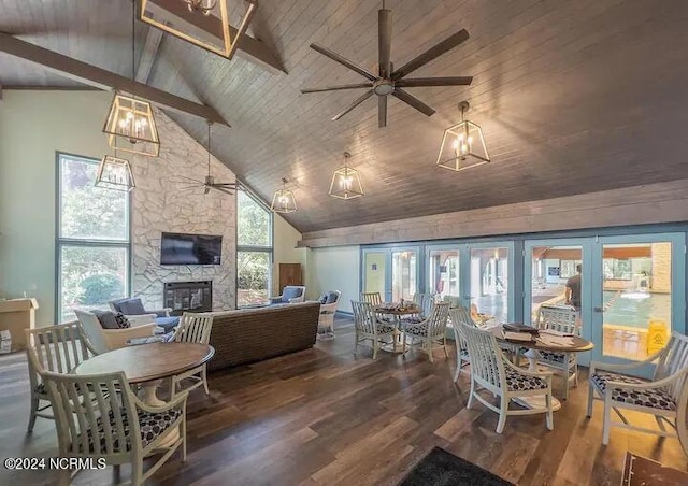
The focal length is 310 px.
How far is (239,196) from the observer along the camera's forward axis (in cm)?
888

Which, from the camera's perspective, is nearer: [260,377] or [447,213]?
[260,377]

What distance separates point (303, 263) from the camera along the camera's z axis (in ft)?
33.6

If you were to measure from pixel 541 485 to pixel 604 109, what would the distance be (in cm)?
364

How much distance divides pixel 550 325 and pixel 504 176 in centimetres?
227

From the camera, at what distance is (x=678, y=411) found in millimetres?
2545

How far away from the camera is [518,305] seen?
18.2 ft

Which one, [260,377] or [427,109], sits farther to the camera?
[260,377]

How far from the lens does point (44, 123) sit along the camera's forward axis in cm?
601

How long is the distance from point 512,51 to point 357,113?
2.18 metres

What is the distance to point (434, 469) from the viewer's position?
2.39 meters

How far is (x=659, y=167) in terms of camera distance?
3.73 m

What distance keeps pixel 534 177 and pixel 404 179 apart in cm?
208

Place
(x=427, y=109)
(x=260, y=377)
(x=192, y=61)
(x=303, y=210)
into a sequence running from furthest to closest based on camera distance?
(x=303, y=210) > (x=192, y=61) > (x=260, y=377) > (x=427, y=109)

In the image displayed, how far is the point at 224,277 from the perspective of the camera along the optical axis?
8398 millimetres

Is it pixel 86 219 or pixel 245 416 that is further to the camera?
pixel 86 219

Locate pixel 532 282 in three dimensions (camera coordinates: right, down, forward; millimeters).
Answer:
(3330, 693, 5441)

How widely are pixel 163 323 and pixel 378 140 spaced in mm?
5234

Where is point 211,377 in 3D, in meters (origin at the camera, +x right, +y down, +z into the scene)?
(-1.83, 1.86, 4.25)

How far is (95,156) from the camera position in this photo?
6.58 metres

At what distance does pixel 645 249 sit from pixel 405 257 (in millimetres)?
4335

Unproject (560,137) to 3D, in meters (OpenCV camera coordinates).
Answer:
(2.69, -1.31, 3.83)

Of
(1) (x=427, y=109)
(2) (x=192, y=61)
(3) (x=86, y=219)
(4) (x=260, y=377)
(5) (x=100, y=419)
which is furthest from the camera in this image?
(3) (x=86, y=219)
